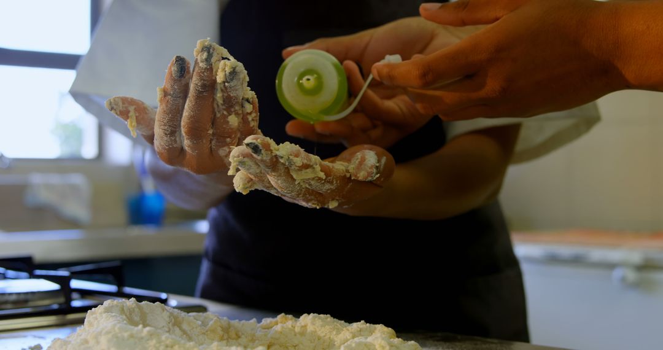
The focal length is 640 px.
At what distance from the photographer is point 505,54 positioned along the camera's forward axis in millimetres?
620

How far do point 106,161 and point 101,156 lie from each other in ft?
0.16

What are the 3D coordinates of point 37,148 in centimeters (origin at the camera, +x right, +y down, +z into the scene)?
(-105, -9, 231)

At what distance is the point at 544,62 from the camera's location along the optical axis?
62 centimetres

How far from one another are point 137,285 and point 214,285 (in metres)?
0.89

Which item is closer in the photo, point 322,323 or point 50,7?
point 322,323

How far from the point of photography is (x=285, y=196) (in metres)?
0.61

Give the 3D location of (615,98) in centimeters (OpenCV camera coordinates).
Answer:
(104, -28, 236)

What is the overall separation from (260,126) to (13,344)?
1.09ft

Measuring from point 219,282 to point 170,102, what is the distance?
48 cm

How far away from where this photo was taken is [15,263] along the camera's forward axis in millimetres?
966

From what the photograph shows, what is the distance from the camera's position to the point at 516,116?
2.38ft

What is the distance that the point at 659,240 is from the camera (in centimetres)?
186

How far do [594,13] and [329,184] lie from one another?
0.95 feet

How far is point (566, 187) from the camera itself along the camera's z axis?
8.20 feet

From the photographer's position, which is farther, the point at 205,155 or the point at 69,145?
the point at 69,145

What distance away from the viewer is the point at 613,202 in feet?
7.75

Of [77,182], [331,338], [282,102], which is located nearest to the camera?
[331,338]

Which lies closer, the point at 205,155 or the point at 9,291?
the point at 205,155

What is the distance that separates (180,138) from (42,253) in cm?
118

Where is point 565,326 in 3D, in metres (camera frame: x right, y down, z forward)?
(0.67, 0.44, 1.86)

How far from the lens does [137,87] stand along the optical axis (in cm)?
84

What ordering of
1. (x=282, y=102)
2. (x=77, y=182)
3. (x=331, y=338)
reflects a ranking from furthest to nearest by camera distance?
(x=77, y=182) > (x=282, y=102) > (x=331, y=338)
